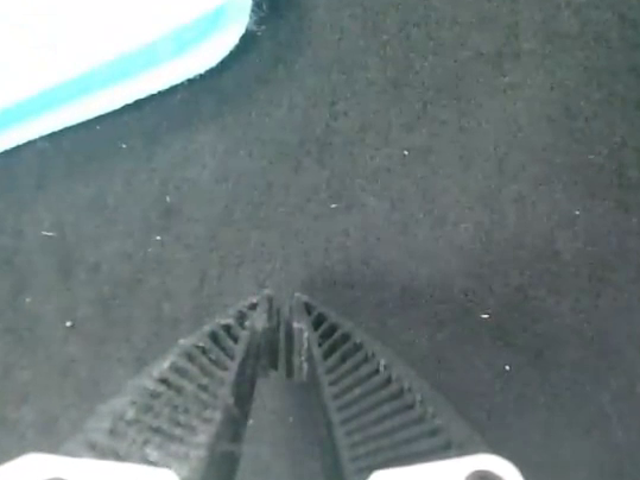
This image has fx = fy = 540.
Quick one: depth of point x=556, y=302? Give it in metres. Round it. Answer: 0.14 metres
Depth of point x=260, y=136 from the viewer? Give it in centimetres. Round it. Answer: 14 centimetres
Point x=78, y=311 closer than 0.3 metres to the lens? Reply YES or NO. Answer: YES
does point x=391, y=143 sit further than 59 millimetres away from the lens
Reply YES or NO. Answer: YES
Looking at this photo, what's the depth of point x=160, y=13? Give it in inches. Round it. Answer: 5 inches
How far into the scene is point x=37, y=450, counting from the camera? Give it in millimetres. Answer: 135 millimetres
